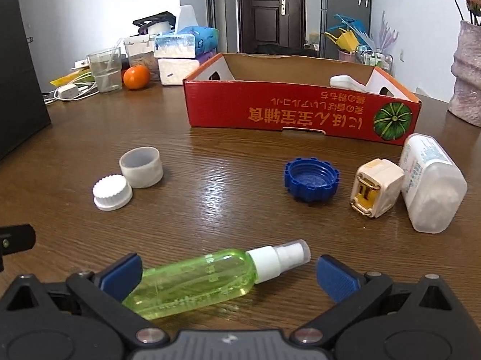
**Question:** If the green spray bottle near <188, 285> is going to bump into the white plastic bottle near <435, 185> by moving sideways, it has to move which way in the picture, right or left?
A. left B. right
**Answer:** B

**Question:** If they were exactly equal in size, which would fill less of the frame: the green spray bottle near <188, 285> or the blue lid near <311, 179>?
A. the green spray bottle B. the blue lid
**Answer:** B

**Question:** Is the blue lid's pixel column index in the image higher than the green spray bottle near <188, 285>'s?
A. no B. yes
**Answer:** B

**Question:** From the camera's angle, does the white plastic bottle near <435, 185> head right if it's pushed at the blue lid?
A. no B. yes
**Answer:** A

